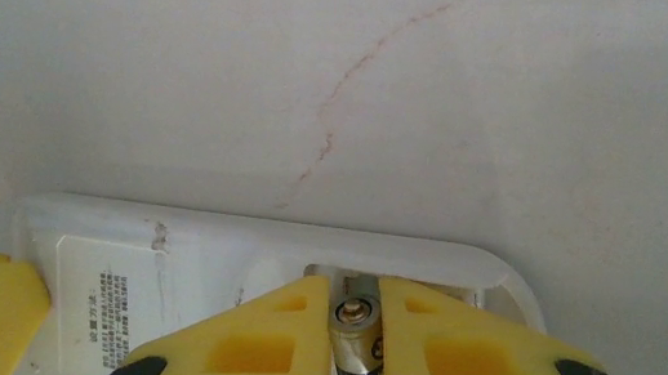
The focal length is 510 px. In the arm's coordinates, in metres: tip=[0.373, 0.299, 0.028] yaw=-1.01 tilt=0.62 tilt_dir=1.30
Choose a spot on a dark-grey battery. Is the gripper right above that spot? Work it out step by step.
Dark-grey battery: pixel (357, 362)
Spot straight below the gripper: (359, 304)
Error right in the picture ~ 0.003 m
Error up in the picture ~ -0.007 m
Picture right, in the arm's axes = (cos(yaw), sin(yaw)) = (cos(-1.01), sin(-1.01)) = (0.532, -0.847)
Picture up, in the arm's axes = (-sin(yaw), cos(yaw)) = (0.847, 0.532)
Move = error right * picture right + error up * picture up = 0.003 * (0.532, -0.847) + (-0.007) * (0.847, 0.532) = (-0.004, -0.006) m
New position = tip + move = (0.373, 0.299) + (-0.004, -0.006) = (0.369, 0.293) m
Length of the move = sqrt((-0.004)**2 + (-0.006)**2) = 0.007 m
Lined up (within 0.02 m)? 0.007 < 0.02, so yes
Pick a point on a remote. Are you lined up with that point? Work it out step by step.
Remote: pixel (200, 259)
Spot straight below the gripper: (359, 304)
Error right in the picture ~ -0.037 m
Error up in the picture ~ 0.005 m
Picture right, in the arm's axes = (cos(yaw), sin(yaw)) = (cos(-1.01), sin(-1.01)) = (0.532, -0.847)
Picture up, in the arm's axes = (-sin(yaw), cos(yaw)) = (0.847, 0.532)
Move = error right * picture right + error up * picture up = -0.037 * (0.532, -0.847) + 0.005 * (0.847, 0.532) = (-0.015, 0.034) m
New position = tip + move = (0.373, 0.299) + (-0.015, 0.034) = (0.358, 0.333) m
Length of the move = sqrt((-0.015)**2 + 0.034**2) = 0.037 m
Lined up (within 0.02 m)? 0.037 >= 0.02, so no
